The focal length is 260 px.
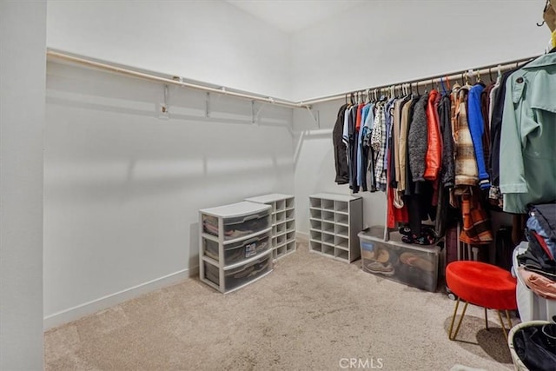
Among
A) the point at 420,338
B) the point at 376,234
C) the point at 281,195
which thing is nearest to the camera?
the point at 420,338

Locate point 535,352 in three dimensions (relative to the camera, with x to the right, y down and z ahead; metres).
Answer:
(0.95, 0.61, 0.97)

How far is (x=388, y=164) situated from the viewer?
2.31 meters

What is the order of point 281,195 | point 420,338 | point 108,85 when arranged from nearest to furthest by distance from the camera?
point 420,338 < point 108,85 < point 281,195

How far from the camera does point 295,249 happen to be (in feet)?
10.8

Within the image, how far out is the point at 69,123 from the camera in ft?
6.19

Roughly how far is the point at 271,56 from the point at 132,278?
2.93 m

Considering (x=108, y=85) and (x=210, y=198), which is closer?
(x=108, y=85)

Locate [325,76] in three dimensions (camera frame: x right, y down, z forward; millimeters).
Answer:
(598, -1372, 3342)

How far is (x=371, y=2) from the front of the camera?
2873mm

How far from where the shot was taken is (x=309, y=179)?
142 inches

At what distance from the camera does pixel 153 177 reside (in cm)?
233

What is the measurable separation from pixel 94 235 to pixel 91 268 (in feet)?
0.82

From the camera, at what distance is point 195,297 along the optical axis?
2.23m

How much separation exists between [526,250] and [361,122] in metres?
1.57

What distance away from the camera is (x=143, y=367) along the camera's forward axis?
1.49 meters

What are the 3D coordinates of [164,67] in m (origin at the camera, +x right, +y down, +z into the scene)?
(-1.01, -1.05, 2.35)

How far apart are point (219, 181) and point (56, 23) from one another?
172 centimetres

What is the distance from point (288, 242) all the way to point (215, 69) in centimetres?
211

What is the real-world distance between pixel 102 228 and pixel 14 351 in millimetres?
1373

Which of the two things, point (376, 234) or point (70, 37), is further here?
point (376, 234)

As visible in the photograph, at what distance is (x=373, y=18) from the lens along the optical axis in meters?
2.87

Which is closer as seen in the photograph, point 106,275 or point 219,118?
point 106,275
